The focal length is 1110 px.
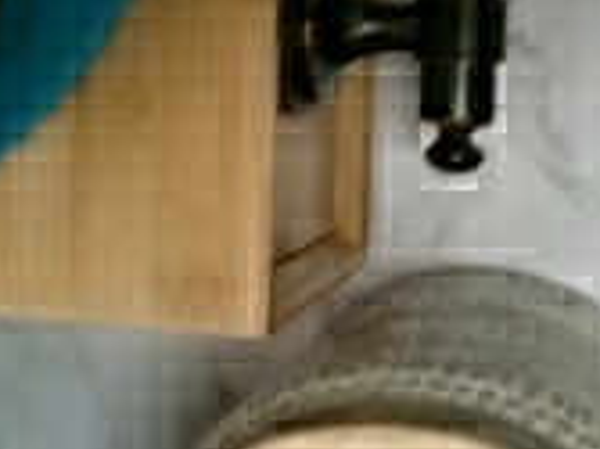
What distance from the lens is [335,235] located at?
374 millimetres

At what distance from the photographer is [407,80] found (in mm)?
386

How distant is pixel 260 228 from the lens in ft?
0.89

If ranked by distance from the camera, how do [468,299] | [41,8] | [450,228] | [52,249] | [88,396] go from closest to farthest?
[41,8] → [52,249] → [468,299] → [450,228] → [88,396]

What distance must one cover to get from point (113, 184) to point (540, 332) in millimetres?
124

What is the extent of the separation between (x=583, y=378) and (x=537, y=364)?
0.01 meters

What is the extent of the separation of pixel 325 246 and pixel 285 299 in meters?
0.06

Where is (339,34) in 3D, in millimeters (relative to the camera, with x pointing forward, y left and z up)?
(294, -11, 51)

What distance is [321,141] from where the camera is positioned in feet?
1.15

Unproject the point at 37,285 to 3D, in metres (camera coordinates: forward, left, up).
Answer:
(0.289, 0.067, -0.015)

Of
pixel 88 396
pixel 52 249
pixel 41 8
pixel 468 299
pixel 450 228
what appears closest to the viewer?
pixel 41 8

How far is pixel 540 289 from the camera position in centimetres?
36.6

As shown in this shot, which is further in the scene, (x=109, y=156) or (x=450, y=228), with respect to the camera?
(x=450, y=228)

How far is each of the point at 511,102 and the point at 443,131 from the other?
8.9 cm

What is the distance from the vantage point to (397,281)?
0.39 metres

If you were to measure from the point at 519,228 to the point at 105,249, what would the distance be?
16.4 centimetres

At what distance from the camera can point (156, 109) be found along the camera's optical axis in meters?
0.28

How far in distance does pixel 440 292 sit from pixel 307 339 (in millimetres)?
74

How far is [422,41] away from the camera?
0.29 m

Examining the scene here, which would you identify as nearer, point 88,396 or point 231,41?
point 231,41

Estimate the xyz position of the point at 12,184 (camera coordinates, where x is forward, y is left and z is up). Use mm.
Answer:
(287, 73, 10)

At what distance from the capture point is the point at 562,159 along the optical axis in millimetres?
379
